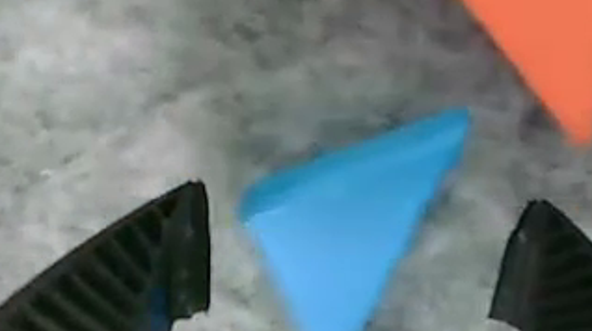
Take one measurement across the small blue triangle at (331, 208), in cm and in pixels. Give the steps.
True size ~ 2.3 cm
Edge pixels: (272, 175), (407, 250)
Size in the image = sqrt((407 - 272)**2 + (250 - 175)**2) = 154 px
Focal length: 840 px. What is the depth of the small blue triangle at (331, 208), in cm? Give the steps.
Distance = focal length * true size / size in the image = 840 * 2.3 / 154 = 12.5 cm
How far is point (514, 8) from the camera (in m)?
0.111
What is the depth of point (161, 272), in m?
0.108
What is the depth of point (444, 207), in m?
0.128
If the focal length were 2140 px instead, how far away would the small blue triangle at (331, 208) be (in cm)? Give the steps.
Distance = focal length * true size / size in the image = 2140 * 2.3 / 154 = 32.0 cm
